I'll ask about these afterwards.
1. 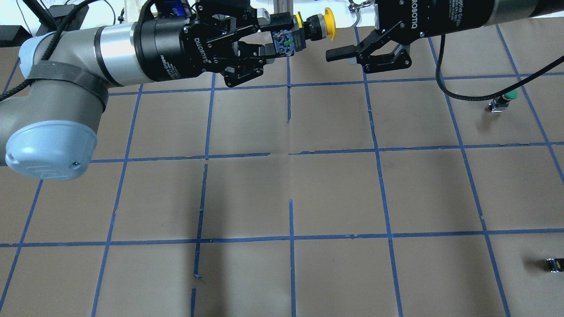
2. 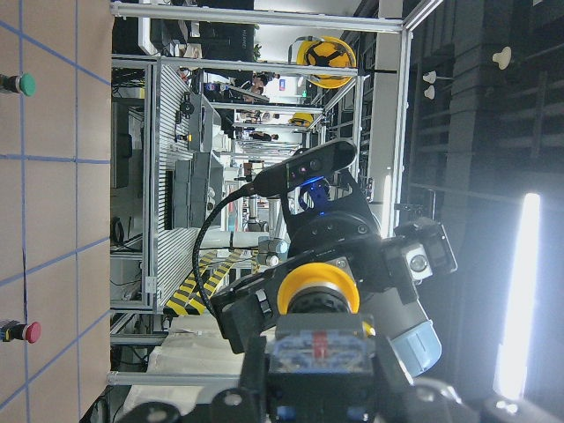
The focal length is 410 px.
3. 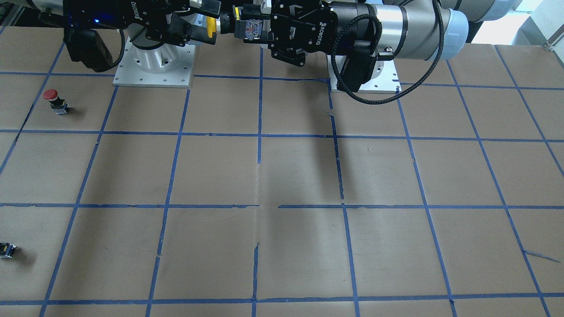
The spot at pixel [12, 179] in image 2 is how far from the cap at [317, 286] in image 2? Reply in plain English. The cap at [317, 286] in image 2 and the spot at pixel [12, 179] in image 2 sit about 82.3 centimeters from each other.
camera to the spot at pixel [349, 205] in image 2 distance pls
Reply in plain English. Relative to the camera, the spot at pixel [349, 205] in image 2 sits at a depth of 32.1 centimeters.
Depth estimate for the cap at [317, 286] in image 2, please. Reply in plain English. The estimated depth of the cap at [317, 286] in image 2 from the camera is 18.4 centimeters.
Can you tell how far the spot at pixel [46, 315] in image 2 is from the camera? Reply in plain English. The spot at pixel [46, 315] in image 2 has a depth from the camera of 93.9 centimeters.
